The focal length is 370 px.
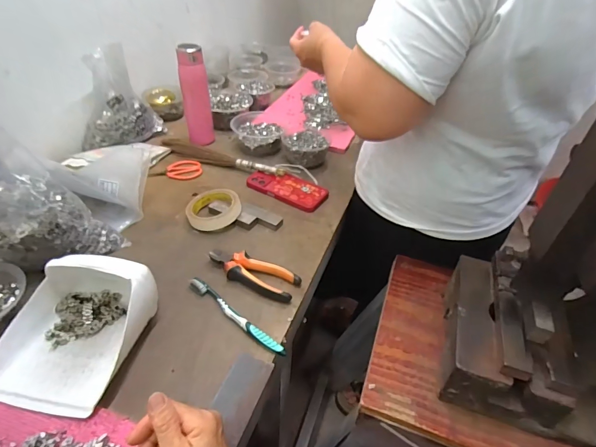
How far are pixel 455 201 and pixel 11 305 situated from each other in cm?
63.1

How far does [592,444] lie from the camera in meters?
0.42

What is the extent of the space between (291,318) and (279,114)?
0.64 meters

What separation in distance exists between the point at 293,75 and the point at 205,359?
1.04 metres

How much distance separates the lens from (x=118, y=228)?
2.068 ft

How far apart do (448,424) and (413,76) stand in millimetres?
418

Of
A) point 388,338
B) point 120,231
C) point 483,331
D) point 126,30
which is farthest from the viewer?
point 126,30

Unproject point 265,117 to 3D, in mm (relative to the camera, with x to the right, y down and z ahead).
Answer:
(-86, -284, 977)

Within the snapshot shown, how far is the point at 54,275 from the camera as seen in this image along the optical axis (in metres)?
0.49

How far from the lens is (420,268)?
0.66 metres

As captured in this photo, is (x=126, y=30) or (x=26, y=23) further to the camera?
(x=126, y=30)

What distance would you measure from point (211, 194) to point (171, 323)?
0.27m

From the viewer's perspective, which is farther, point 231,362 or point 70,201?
point 70,201

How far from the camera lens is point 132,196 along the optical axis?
645 millimetres

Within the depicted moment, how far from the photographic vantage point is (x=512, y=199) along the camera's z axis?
1.931 ft

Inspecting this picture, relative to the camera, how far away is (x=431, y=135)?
52.2 cm

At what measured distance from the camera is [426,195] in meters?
0.57

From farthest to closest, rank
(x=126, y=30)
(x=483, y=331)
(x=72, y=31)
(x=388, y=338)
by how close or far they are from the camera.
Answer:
(x=126, y=30) → (x=72, y=31) → (x=388, y=338) → (x=483, y=331)

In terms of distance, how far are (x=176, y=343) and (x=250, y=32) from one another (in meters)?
1.38

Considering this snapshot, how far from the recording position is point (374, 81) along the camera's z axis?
42.2cm

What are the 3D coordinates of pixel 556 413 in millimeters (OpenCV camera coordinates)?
(295, 216, 416)

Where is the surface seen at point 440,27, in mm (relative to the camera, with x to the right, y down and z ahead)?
(143, -197, 368)

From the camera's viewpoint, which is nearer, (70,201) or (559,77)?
(559,77)
